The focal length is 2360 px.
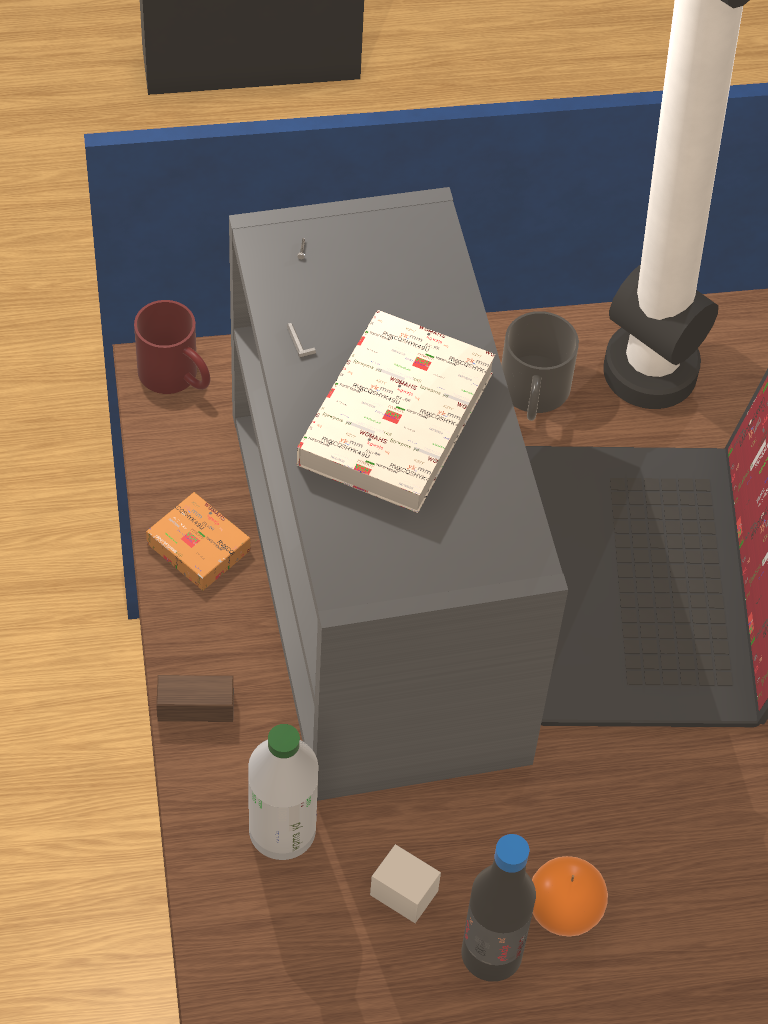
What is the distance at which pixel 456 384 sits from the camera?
2231mm

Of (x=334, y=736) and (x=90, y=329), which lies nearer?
(x=334, y=736)

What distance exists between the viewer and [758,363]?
272.9cm

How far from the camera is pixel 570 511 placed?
8.488 feet

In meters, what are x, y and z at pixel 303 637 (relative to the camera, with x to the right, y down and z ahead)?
(-0.078, 0.122, 2.289)

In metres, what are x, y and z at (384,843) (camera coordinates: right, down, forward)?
(0.001, 0.333, 2.367)

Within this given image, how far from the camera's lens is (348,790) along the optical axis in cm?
238.5

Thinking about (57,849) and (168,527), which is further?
(57,849)

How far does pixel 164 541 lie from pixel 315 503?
0.384 meters

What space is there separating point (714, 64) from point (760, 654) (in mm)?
624

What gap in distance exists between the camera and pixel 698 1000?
2287 millimetres

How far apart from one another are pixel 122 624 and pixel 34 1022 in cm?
63.4

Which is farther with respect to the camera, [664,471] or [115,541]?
[115,541]

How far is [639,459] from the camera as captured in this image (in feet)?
8.630

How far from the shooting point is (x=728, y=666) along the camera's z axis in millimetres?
2484

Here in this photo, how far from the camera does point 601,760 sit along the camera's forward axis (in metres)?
2.430

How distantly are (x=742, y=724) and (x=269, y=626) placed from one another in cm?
50.7
